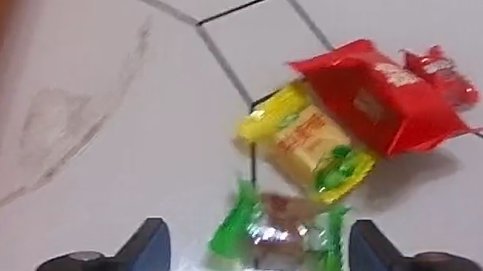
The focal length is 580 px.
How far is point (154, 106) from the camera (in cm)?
21.9
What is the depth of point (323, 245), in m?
0.184
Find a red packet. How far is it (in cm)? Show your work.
Position in the image: (372, 95)
Edge pixels: (351, 133), (404, 69)
Apparent size = √((404 − 351)² + (133 − 69)²) = 83 px
Physical size ≈ 3.0 cm
Depth = focal length × physical size / apparent size = 580 × 3.0 / 83 = 21.0 cm
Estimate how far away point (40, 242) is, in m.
0.183
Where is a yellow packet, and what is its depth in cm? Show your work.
Position in the image: (290, 127)
Edge pixels: (262, 101), (351, 189)
Apparent size = √((351 − 262)² + (189 − 101)²) = 125 px
Physical size ≈ 4.6 cm
Depth = focal length × physical size / apparent size = 580 × 4.6 / 125 = 21.3 cm
